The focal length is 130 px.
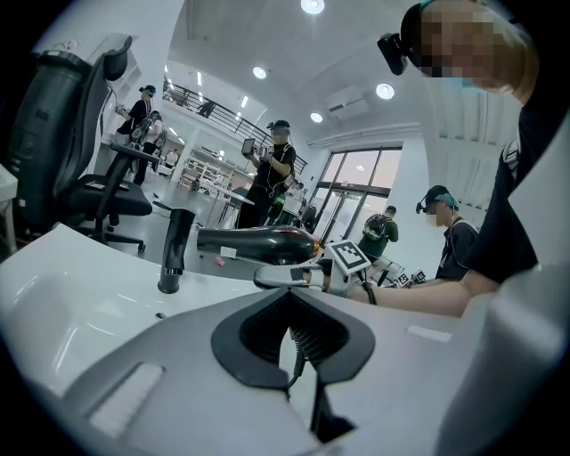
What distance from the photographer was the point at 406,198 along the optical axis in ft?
8.57

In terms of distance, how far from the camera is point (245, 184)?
16.322 ft

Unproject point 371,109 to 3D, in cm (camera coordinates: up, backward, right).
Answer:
(345.8, -293.0, 257.1)

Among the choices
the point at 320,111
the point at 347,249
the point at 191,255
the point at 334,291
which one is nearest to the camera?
the point at 334,291

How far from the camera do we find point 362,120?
11.574ft

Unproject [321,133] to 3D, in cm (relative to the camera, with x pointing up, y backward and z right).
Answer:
(394.4, -511.1, 147.3)

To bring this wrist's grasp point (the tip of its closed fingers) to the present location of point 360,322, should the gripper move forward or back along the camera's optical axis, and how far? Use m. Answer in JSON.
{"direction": "back", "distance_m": 0.055}

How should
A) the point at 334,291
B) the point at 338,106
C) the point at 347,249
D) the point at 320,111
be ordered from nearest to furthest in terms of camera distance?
the point at 334,291, the point at 347,249, the point at 338,106, the point at 320,111

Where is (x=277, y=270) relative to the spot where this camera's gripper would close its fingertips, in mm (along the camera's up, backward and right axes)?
(-20, -92, -23)

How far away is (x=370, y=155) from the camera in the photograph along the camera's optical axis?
400.2 centimetres

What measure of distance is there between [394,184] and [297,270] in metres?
4.07

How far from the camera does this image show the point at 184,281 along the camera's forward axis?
0.24m

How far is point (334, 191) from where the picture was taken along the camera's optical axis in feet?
15.82

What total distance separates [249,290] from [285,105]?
6.02 meters

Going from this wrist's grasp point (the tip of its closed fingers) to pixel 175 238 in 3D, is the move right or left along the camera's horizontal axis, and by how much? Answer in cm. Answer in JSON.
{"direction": "left", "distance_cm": 19.3}

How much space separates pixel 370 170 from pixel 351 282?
16.101 feet

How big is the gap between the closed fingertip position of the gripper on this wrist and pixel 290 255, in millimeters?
145

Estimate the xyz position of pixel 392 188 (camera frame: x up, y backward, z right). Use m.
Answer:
(0.929, -2.956, 2.776)

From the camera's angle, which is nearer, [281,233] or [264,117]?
[281,233]

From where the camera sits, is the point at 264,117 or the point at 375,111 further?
the point at 264,117

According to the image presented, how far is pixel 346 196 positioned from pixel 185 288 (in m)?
4.90

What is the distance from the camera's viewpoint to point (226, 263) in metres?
1.20

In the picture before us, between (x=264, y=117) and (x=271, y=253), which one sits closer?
(x=271, y=253)

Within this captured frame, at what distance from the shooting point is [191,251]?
1061mm

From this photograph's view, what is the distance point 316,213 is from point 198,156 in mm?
4943

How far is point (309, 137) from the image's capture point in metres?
5.53
